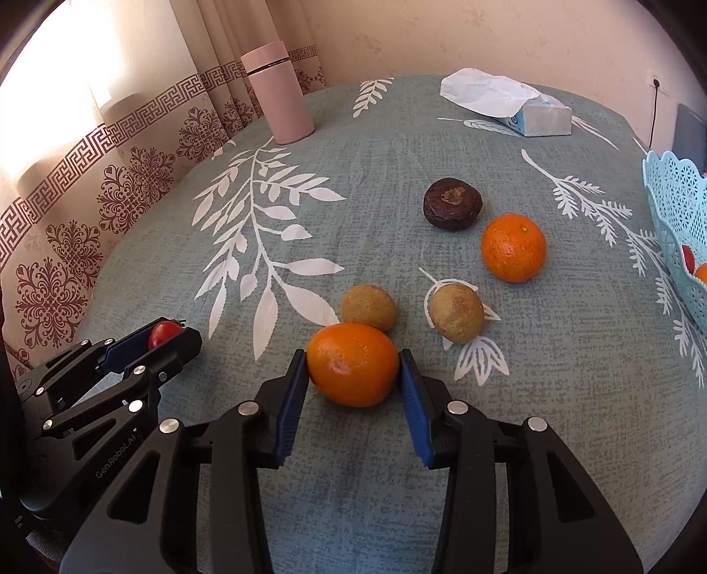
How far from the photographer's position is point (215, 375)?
0.143 meters

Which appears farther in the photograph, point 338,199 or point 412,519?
point 338,199

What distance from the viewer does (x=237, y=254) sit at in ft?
0.694

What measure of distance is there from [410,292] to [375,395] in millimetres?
67

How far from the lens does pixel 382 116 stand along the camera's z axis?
0.329m

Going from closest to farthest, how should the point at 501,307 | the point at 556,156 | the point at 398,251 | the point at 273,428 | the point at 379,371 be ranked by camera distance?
the point at 273,428 < the point at 379,371 < the point at 501,307 < the point at 398,251 < the point at 556,156

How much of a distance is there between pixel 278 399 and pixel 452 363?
3.21 inches

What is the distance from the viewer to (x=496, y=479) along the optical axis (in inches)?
3.14

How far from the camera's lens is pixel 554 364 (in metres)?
0.103

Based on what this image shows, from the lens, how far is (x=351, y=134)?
30.5 centimetres

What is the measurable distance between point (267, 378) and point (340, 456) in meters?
0.057

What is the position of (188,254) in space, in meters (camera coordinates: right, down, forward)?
(-0.161, -0.035, 0.234)

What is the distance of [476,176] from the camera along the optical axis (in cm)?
20.3

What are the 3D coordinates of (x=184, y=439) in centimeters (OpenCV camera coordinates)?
(-5.1, 4.6, 6.2)

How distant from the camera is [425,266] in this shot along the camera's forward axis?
0.521 feet

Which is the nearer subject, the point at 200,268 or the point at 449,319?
the point at 449,319

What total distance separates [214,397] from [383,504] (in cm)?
10.7
